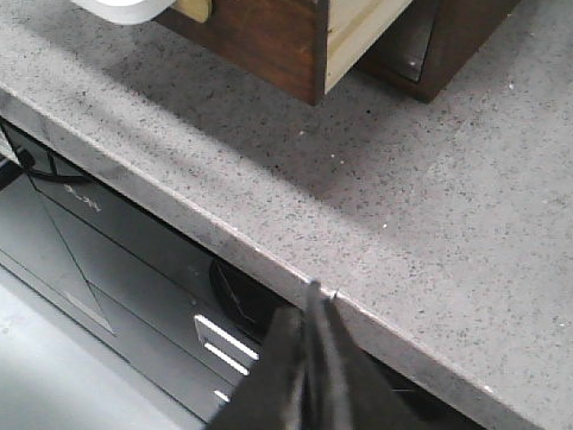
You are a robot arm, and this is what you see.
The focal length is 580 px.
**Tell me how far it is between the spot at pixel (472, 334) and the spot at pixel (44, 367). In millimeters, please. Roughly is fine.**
approx. 1103 millimeters

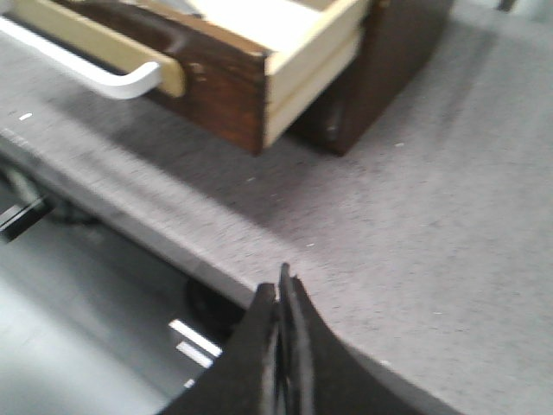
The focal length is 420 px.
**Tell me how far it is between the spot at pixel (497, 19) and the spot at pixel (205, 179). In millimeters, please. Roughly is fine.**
approx. 550 millimeters

